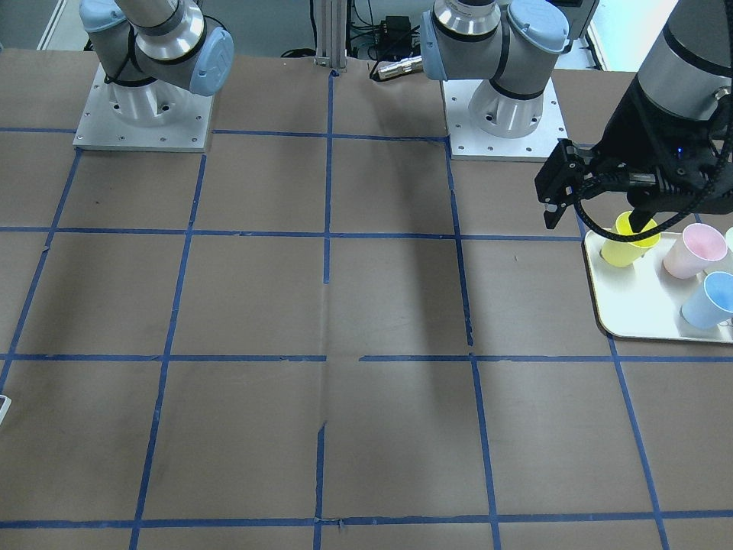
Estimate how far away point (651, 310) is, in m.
0.92
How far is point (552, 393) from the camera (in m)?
0.84
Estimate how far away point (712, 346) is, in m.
0.90
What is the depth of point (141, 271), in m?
0.92
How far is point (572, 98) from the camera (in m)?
1.18
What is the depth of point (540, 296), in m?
0.93
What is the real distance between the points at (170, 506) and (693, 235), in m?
0.95
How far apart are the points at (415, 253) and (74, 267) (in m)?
0.59
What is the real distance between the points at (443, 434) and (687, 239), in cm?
55.1
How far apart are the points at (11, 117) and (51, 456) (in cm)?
71.8
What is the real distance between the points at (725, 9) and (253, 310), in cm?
73.0
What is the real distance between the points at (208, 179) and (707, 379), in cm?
94.5
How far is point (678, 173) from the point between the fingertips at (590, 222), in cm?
18.0
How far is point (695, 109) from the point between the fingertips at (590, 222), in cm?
18.4
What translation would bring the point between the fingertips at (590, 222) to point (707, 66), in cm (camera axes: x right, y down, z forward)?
-0.4, -8.5, -19.9
